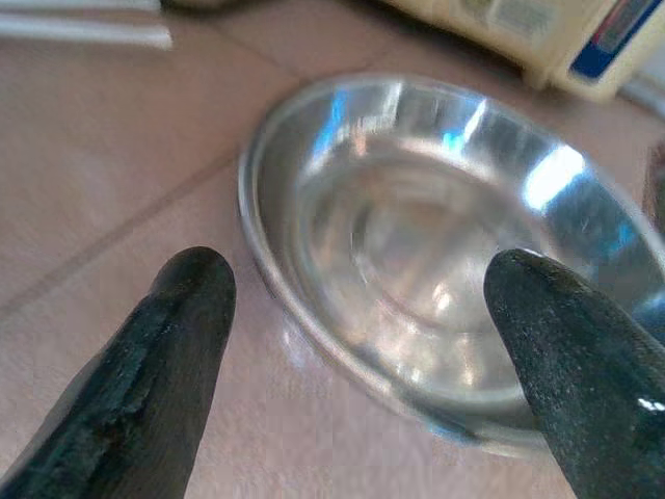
Please report the distance between the lens and the bowl located at (x=436, y=260).
About 180 mm
Please report the distance between the lens and point (x=606, y=20).
About 229 mm
Please report the distance between the lens and point (x=399, y=111).
About 192 mm
Please report the distance between the lens and point (x=659, y=282).
About 166 mm
Please report the distance between the lens and point (x=664, y=224).
About 245 mm
Please report the distance between the lens and point (x=113, y=84).
About 194 mm
Given point (x=435, y=368) and point (x=342, y=188), return the one farther from the camera.
Point (x=342, y=188)
